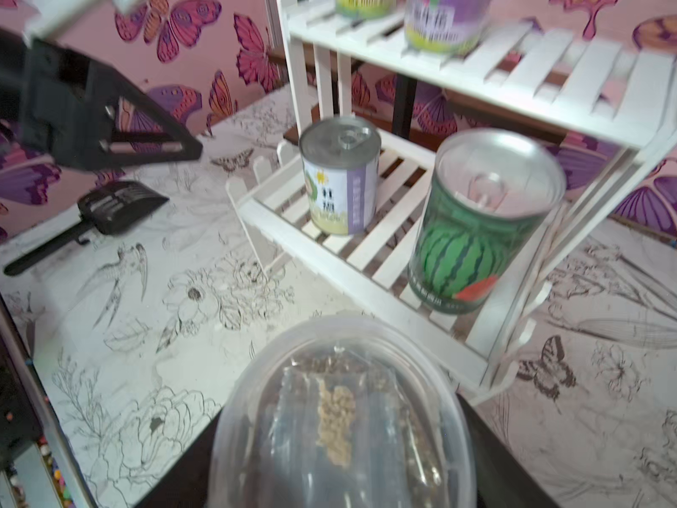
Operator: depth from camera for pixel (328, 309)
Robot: 40.0 cm
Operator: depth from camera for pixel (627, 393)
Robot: 32.1 cm
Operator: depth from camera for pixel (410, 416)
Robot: 8.4 cm
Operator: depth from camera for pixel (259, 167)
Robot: 31.8 cm
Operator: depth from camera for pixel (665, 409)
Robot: 31.0 cm
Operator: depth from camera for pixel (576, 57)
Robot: 19.4 cm
